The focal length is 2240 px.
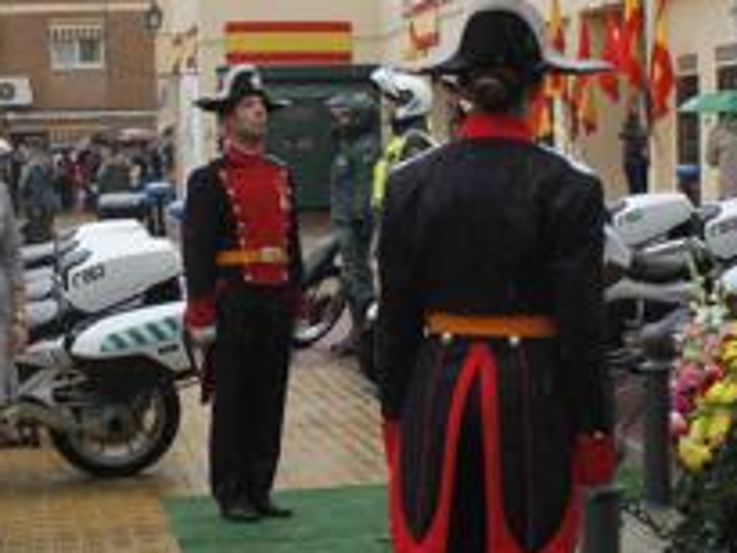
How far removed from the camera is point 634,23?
2252 cm

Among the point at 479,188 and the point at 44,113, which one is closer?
the point at 479,188

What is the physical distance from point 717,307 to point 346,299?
348 inches

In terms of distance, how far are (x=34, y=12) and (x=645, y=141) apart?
127 feet

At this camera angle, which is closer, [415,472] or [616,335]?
[415,472]

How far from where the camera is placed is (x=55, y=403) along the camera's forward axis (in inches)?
435

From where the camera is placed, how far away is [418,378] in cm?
557

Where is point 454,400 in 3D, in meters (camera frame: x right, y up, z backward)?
(0.20, -0.30, -5.44)

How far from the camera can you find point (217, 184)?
9964 mm

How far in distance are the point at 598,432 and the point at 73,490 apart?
5.98 meters

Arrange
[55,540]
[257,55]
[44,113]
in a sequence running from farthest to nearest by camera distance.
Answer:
[44,113]
[257,55]
[55,540]

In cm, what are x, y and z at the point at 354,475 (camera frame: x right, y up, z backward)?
(-8, -100, -1134)

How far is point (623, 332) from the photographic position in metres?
12.9

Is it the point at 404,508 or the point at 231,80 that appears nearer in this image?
the point at 404,508

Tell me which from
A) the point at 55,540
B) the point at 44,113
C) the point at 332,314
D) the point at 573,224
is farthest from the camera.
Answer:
the point at 44,113

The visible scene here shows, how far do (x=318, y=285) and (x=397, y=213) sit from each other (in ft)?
39.4

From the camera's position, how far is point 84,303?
11.7m

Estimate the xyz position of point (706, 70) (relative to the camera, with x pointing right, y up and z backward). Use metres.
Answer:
(3.12, 1.92, -21.25)

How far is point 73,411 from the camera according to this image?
36.5 ft

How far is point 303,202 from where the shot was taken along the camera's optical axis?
33.2m

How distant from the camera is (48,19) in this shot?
5948cm

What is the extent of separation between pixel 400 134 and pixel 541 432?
8.49 m

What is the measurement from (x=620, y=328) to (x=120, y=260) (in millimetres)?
2945
